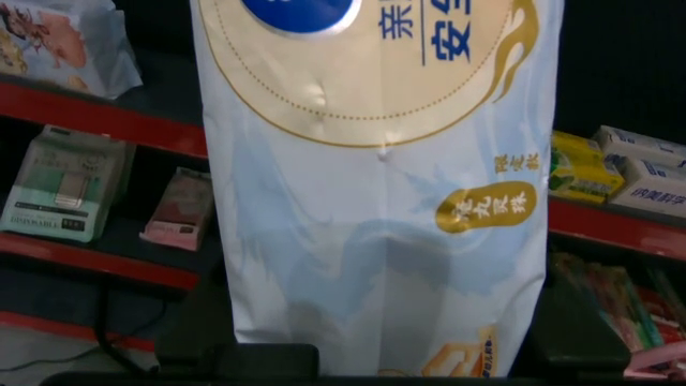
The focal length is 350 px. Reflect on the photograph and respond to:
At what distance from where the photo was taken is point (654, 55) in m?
0.489

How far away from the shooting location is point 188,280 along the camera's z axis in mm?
748

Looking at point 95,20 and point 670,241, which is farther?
point 670,241

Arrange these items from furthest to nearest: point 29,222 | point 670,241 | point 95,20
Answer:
point 29,222 > point 670,241 > point 95,20

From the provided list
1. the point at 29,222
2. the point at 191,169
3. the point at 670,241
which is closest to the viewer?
the point at 670,241

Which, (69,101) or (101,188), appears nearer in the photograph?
(69,101)

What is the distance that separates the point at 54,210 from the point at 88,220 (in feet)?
0.231

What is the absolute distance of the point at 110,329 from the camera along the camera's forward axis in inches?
39.87

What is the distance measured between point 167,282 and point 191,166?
291mm

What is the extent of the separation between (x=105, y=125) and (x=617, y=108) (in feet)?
2.354

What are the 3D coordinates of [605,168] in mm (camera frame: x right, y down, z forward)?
(345, -31, 457)

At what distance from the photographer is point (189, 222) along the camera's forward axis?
77.3cm

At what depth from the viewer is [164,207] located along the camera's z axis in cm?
78.3

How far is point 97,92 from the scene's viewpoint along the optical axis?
0.420 meters

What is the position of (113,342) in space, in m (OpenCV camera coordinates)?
(-0.670, 0.442, 1.037)

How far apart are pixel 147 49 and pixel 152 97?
12.0 cm

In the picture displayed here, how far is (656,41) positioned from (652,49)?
0.011 metres

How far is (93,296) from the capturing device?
1.053 meters

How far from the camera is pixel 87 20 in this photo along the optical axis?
368 mm

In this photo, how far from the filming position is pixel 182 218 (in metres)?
0.778

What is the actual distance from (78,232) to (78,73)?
45.4cm

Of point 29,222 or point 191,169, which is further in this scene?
point 191,169

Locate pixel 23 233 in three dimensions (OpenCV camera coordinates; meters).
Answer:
(-0.641, 0.082, 0.712)
